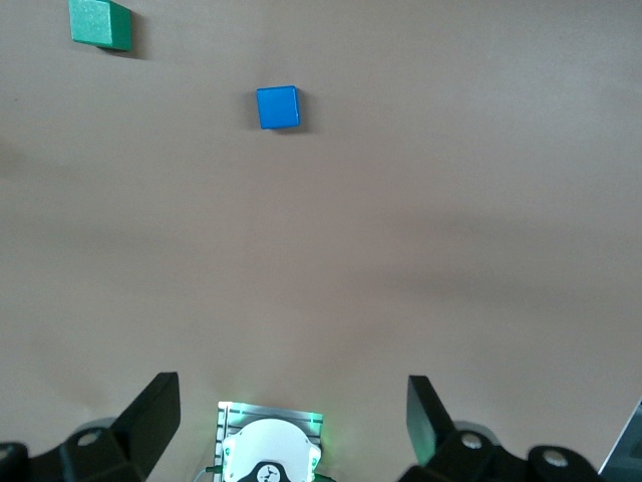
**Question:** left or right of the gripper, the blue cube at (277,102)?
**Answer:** The blue cube at (277,102)? left.

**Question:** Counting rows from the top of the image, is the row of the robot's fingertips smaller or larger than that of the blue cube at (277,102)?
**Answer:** The row number is larger for the robot's fingertips.

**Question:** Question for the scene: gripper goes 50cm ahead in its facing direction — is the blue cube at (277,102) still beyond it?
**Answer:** no

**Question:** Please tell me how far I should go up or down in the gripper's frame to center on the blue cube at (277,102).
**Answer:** The gripper should go 19.6cm up.

